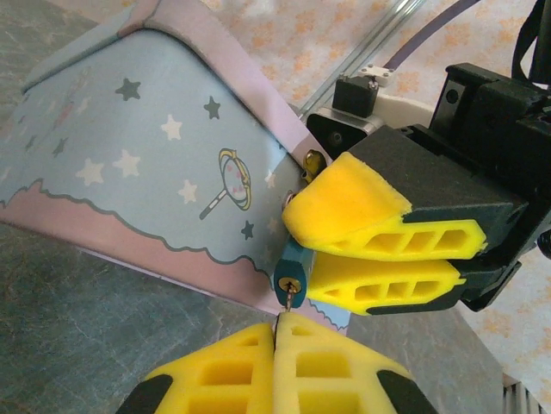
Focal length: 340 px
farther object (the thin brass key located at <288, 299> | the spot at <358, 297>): the spot at <358, 297>
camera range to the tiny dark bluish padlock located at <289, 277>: 106 mm
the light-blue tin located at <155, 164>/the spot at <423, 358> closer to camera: the light-blue tin located at <155, 164>
